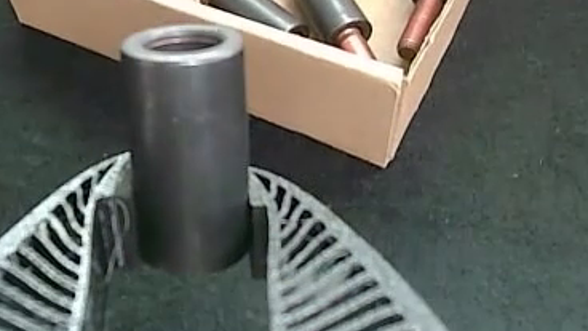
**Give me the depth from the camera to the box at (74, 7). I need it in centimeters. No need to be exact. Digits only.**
26

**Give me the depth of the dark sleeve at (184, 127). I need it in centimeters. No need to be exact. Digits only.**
11

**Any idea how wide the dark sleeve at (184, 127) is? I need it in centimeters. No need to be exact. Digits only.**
2

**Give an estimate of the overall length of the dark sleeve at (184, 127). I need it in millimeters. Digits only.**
42

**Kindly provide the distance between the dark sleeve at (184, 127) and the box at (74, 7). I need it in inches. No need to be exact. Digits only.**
6

